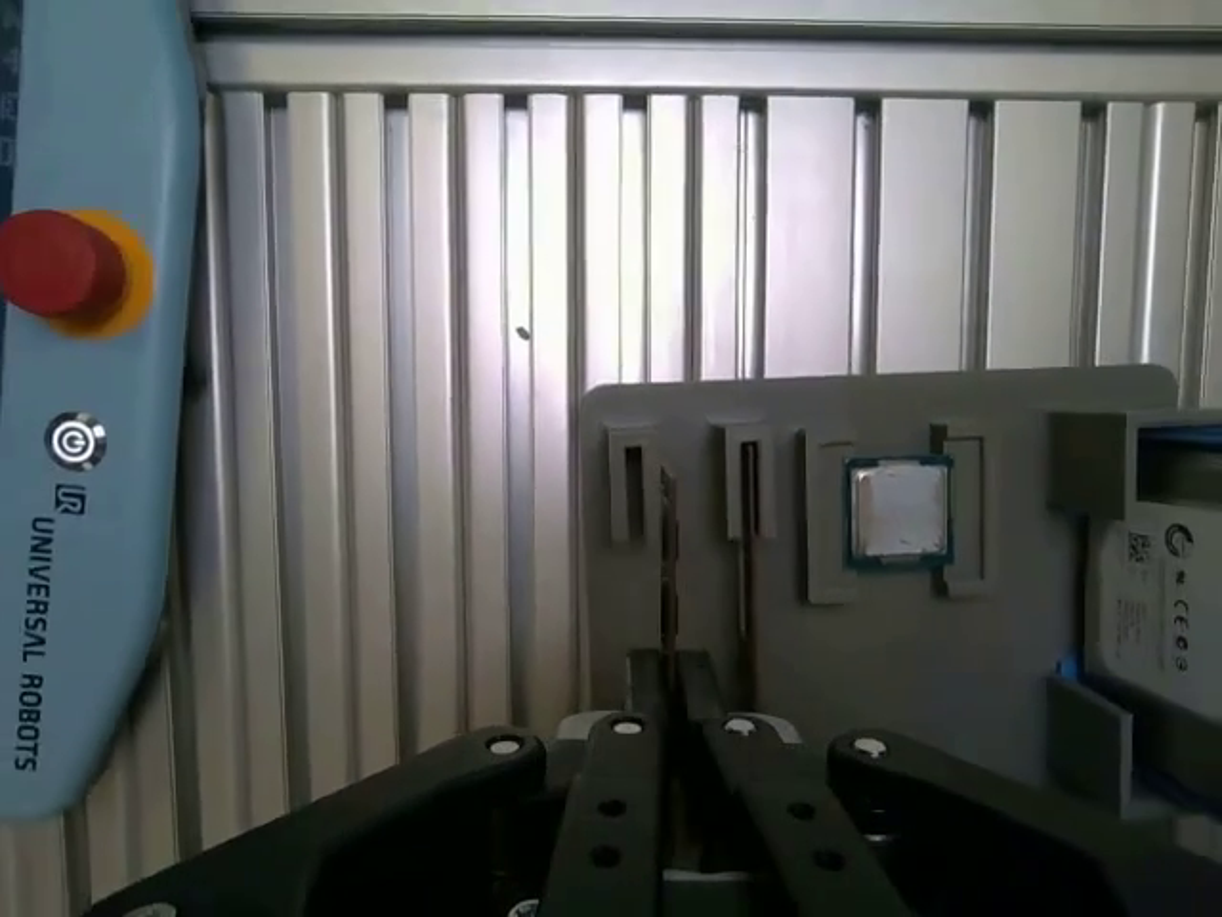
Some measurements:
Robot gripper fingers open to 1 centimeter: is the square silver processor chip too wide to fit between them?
yep
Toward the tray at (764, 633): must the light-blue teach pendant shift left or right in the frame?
right
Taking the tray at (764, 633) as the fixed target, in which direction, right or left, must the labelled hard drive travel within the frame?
left
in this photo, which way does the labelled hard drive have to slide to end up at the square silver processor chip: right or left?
left
